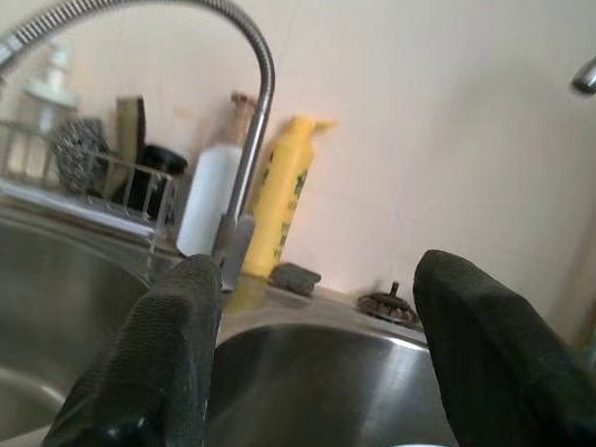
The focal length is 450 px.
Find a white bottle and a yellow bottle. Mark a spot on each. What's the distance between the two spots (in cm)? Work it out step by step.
White bottle: pixel (217, 166), depth: about 49.4 cm
Yellow bottle: pixel (274, 205), depth: about 51.3 cm
Difference in the image plane: about 7.4 cm
Depth difference = 51.3 - 49.4 = 1.9 cm
Distance = sqrt(difference in the image plane^2 + depth difference^2) = sqrt(7.4^2 + 1.9^2) = 7.6 cm
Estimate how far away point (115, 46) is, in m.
0.53
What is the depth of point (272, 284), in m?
0.53
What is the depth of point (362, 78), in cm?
54.5
